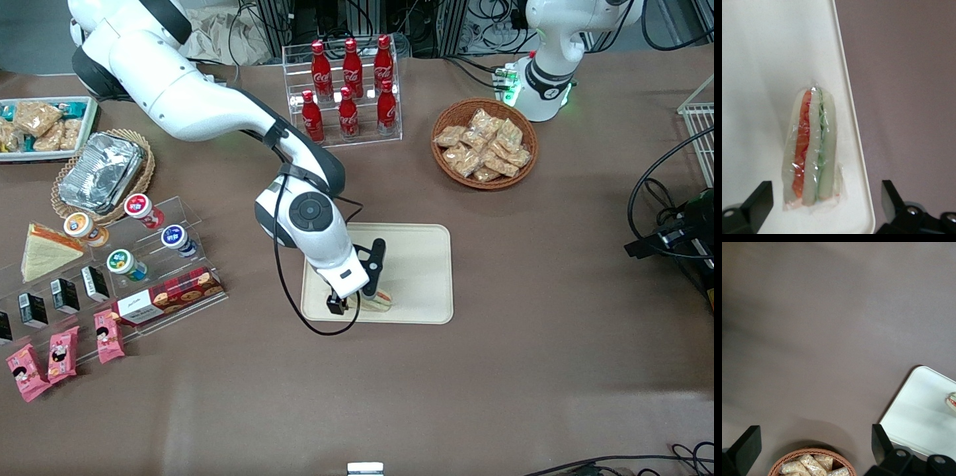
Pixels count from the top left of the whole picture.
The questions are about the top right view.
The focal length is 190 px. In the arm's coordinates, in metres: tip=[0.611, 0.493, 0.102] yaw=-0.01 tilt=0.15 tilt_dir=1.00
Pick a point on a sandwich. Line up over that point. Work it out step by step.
Sandwich: pixel (811, 152)
Where the gripper would land: (828, 171)
Offset right in the image ≈ -0.016 m
Offset up in the image ≈ 0.021 m
Image right, in the arm's axes = (cos(yaw), sin(yaw)) = (cos(-0.01), sin(-0.01)) = (1.000, -0.010)
Image up, in the arm's axes = (-sin(yaw), cos(yaw)) = (0.010, 1.000)
Move = offset right × image right + offset up × image up = -0.016 × (1.000, -0.010) + 0.021 × (0.010, 1.000) = (-0.016, 0.021) m
Goal = tip + move = (0.611, 0.493) + (-0.016, 0.021) = (0.595, 0.514) m
Distance to move = √((-0.016)² + 0.021²) = 0.026 m
Already lined up (within 0.02 m)? 0.026 ≥ 0.02, so no
